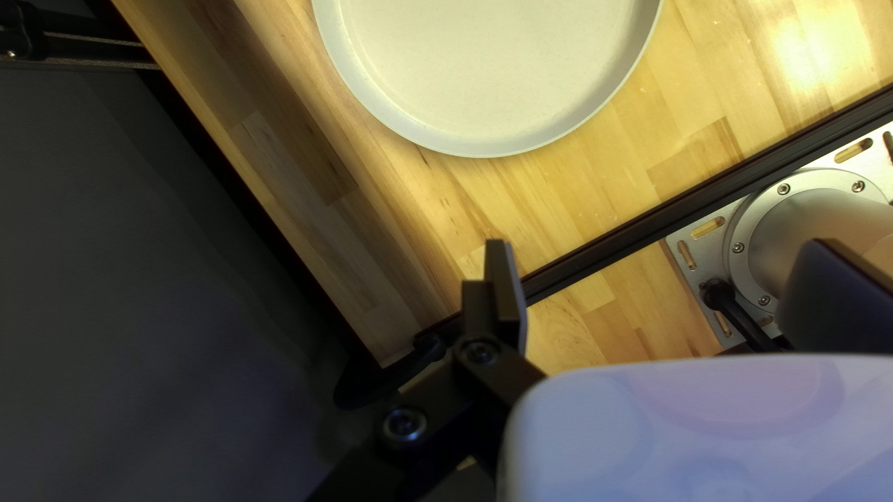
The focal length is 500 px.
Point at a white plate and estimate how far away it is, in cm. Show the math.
Pixel: (482, 75)
Edge pixels: (342, 78), (626, 78)
Size in pixels = 626 - 342 = 284 px
Real size: about 21.3 cm
Depth = focal length * real size / size in pixels = 500 * 21.3 / 284 = 37.5 cm
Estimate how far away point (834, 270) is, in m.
0.129
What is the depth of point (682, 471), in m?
0.063
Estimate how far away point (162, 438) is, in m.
0.348
